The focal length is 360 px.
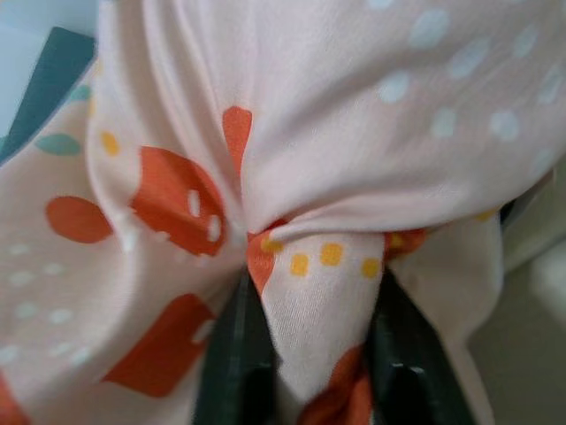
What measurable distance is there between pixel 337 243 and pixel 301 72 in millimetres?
33

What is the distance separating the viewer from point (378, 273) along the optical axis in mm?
72

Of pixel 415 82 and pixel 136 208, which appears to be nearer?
pixel 415 82

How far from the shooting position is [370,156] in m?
0.064

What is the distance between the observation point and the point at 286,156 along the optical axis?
0.243ft

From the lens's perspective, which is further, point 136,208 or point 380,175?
point 136,208

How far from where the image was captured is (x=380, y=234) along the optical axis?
0.072 meters

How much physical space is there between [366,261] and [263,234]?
22mm

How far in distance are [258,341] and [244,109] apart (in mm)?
51

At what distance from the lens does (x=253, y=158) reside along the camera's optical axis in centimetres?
8.1

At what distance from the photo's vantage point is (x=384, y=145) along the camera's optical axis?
0.064 m

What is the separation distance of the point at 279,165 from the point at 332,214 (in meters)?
0.015

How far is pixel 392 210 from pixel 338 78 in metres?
0.026

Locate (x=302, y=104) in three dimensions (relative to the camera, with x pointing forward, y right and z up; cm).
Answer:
(6.6, 0.4, 1.9)

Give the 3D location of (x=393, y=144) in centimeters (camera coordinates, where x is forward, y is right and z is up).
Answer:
(6.4, 2.0, 1.1)

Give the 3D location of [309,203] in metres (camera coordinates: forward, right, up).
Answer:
(0.072, 0.005, 0.001)

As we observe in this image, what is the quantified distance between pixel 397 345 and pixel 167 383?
0.058 meters

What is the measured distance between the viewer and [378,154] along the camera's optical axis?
6.4 cm

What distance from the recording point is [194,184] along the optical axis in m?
0.087

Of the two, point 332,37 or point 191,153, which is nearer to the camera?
point 332,37

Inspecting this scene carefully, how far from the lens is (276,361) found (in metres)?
0.073
